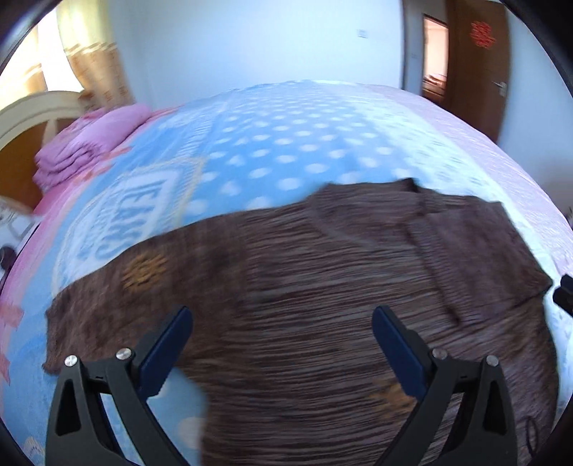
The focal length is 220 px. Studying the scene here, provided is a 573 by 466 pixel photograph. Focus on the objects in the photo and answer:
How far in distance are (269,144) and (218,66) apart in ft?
5.97

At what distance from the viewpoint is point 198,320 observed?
17.2 cm

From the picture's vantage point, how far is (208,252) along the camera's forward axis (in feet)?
0.73

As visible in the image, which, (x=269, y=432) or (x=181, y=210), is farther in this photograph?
(x=181, y=210)

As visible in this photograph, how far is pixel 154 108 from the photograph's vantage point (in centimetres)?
161.8

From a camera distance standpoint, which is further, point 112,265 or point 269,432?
point 112,265

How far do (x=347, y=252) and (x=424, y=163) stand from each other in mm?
258

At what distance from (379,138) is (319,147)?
0.13 m

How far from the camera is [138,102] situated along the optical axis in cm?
127.0

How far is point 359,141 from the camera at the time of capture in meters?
0.36

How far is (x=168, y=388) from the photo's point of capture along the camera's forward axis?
0.13 metres

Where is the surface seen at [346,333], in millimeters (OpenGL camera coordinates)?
(52, -69, -155)

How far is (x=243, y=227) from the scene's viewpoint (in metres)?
0.24

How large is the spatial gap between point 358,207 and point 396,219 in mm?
47

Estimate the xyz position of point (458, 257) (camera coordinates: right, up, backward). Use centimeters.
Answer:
(19.2, -1.4, -17.7)

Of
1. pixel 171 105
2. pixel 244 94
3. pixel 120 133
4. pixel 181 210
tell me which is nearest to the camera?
pixel 181 210

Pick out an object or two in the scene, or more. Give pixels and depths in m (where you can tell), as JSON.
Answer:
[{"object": "bed", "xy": [287, 143], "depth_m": 0.385}, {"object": "door", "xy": [476, 65]}, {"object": "folded pink blanket", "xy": [90, 151]}, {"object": "headboard", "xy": [32, 118]}, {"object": "brown sweater", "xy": [322, 287], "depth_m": 0.185}]

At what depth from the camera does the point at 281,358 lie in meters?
0.15
